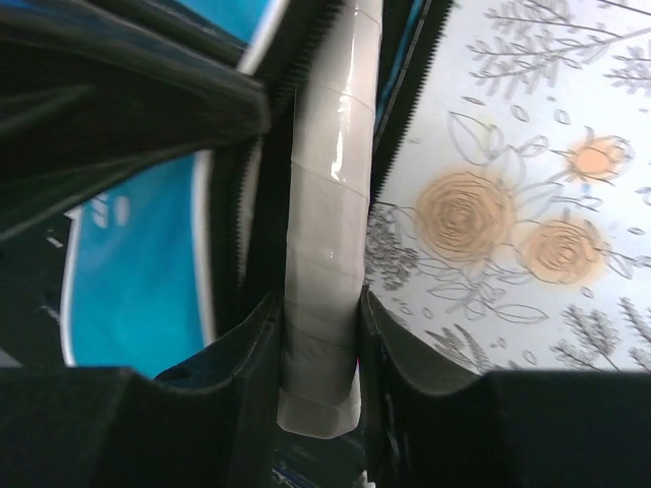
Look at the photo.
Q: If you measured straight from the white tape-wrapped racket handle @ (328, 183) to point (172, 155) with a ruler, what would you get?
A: 48 mm
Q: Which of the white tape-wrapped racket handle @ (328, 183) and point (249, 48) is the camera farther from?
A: the white tape-wrapped racket handle @ (328, 183)
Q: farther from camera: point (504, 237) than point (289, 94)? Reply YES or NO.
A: YES
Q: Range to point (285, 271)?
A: 134 mm
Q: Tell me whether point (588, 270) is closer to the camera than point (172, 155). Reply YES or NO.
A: NO
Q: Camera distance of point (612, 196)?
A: 155 mm
